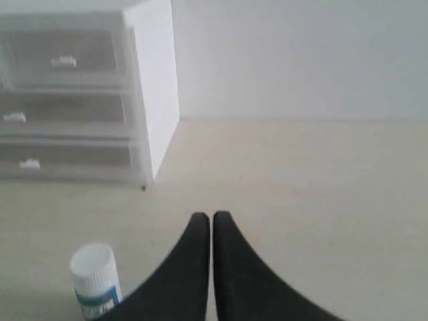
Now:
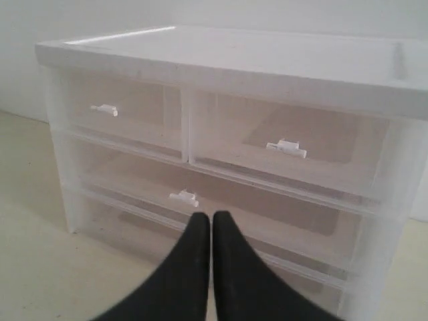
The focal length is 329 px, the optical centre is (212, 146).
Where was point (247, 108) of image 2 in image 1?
[36, 41]
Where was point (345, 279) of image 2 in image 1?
[128, 140]
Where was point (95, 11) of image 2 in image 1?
out of view
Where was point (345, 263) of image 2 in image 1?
[125, 130]
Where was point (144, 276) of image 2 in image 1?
[2, 185]
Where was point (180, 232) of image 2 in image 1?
[21, 145]
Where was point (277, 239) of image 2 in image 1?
[86, 129]
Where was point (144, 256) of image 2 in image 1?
[1, 175]
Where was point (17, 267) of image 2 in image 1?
out of view
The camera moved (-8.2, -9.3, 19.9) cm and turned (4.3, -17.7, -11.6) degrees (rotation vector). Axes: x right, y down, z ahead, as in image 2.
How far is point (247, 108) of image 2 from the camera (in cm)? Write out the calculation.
Same point in image 1: (36, 41)
Lens distortion: small
With the camera's turn undone = (36, 41) rotated by (-4.3, 17.7, 11.6) degrees = (172, 56)
Parallax in x = 172 - 247 = -75 px
Pixels from centre = 172 - 212 = -40 px
Depth = (focal length * move right - pixels from centre * move ahead) / parallax = (329 * (-8.2) - (-40) * 19.9) / (-75) = (-2697.8 - (-796)) / (-75) = -1901.8 / (-75) = 25.4 cm
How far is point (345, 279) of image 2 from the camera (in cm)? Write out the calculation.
Same point in image 1: (128, 140)
Lens distortion: small
With the camera's turn undone = (128, 140) rotated by (-4.3, 17.7, 11.6) degrees = (231, 158)
Parallax in y = 158 - 279 = -121 px
Pixels from centre = 158 - 146 = 12 px
Depth = (focal length * move down - pixels from centre * move ahead) / parallax = (329 * (-9.3) - 12 * 19.9) / (-121) = (-3059.7 - 238.8) / (-121) = -3298.5 / (-121) = 27.3 cm
